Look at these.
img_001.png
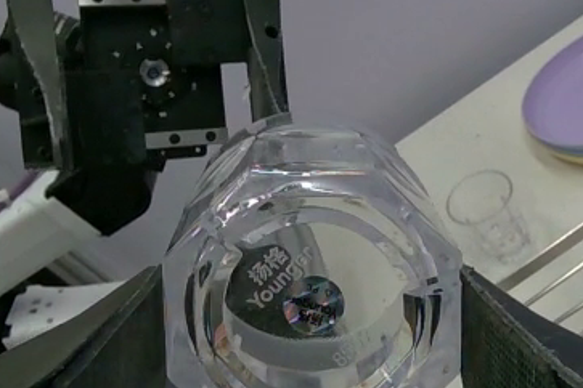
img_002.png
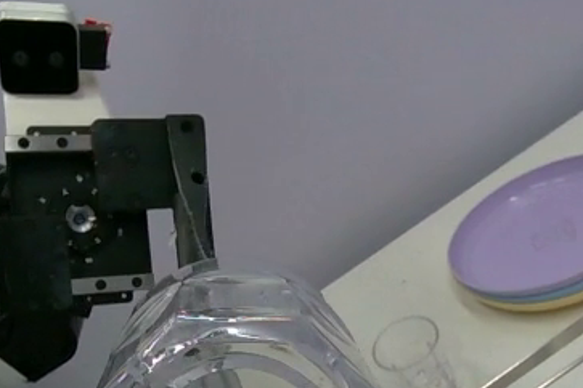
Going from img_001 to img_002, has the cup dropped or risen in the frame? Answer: Dropped
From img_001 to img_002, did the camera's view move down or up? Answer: Up
